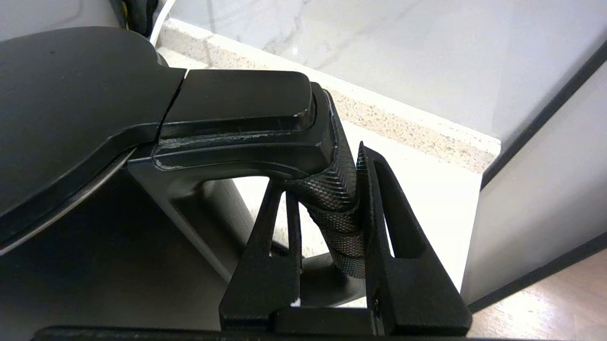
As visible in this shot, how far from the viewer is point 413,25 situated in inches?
11.96

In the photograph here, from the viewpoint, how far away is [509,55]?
11.17 inches

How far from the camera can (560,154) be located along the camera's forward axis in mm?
337

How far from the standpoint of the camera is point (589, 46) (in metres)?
0.25

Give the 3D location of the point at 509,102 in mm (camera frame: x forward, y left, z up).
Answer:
(314, -212, 72)

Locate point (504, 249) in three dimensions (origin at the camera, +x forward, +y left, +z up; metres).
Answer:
(0.489, -0.322, -0.124)

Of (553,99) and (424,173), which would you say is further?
(424,173)

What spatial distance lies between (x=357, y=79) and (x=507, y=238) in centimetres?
34.1

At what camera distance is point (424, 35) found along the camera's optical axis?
306 mm

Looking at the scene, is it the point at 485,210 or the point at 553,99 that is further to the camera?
the point at 485,210

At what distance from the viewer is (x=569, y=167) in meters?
0.34

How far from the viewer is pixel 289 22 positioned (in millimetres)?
365

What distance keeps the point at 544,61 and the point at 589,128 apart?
9.4 centimetres

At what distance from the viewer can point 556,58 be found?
26.9 centimetres

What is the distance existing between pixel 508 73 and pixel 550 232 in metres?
0.26

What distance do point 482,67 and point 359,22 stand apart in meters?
0.13

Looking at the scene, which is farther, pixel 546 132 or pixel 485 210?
pixel 485 210
